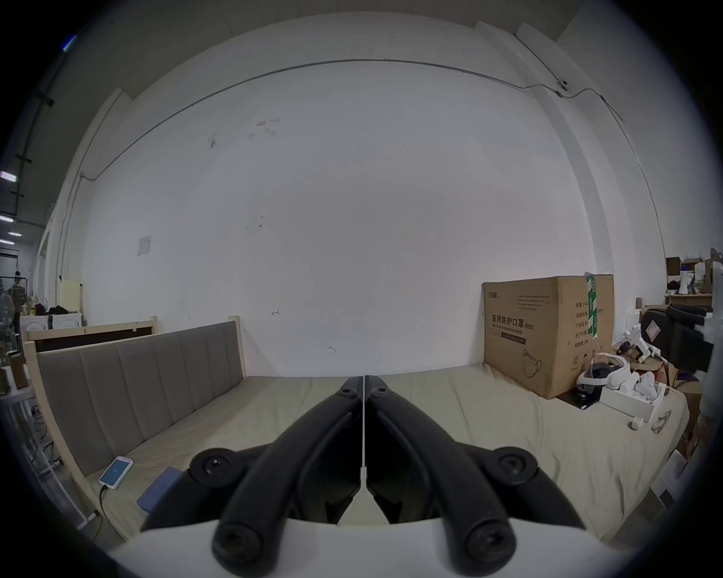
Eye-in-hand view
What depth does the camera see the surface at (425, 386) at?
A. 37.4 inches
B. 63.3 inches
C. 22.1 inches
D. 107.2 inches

A.

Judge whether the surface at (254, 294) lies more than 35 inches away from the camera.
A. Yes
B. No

A.

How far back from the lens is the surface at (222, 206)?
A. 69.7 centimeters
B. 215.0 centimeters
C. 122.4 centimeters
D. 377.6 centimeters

C.

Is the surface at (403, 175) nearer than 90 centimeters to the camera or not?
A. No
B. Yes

A.

